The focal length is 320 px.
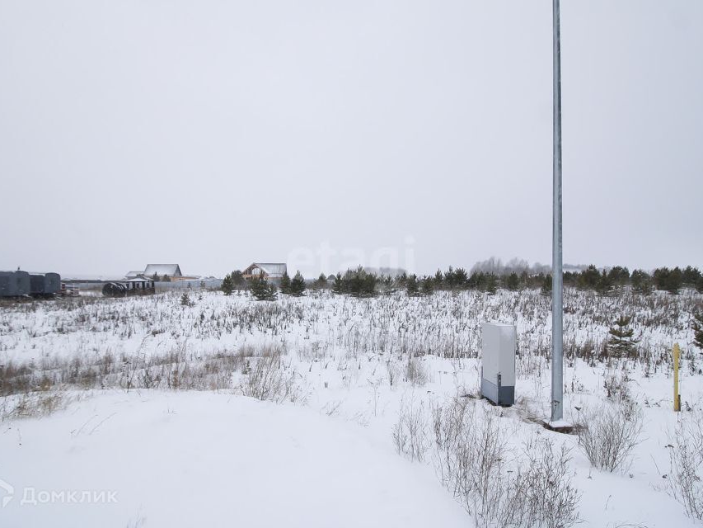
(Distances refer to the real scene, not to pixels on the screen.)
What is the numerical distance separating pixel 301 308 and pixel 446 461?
13247mm

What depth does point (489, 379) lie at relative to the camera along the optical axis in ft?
18.5

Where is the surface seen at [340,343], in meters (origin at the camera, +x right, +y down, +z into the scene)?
(-0.35, 2.58, 10.20)

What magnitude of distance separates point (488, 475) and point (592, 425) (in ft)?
9.07

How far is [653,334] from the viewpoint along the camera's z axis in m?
10.9

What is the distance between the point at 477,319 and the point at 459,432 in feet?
35.5

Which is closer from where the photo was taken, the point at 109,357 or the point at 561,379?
the point at 561,379

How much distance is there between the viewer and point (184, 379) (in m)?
6.17

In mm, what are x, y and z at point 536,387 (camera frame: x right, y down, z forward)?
(3635, 2435, 6233)

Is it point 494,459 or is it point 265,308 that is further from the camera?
point 265,308

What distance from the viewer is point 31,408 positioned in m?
3.84

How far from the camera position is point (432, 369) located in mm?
7644

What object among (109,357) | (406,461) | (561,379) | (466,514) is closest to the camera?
(466,514)

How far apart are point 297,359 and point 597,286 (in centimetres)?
2174

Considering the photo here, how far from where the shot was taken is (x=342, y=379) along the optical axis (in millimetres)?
6939

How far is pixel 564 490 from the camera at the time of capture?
2.71 metres

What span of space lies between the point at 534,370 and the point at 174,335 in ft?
37.9

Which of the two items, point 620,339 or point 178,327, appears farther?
point 178,327

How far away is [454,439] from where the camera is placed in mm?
3701

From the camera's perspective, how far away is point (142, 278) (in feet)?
155

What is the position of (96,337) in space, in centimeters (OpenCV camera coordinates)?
(-937, 271, 1169)

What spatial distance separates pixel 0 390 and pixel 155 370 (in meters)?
2.46

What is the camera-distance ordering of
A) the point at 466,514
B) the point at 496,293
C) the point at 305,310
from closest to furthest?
the point at 466,514 → the point at 305,310 → the point at 496,293
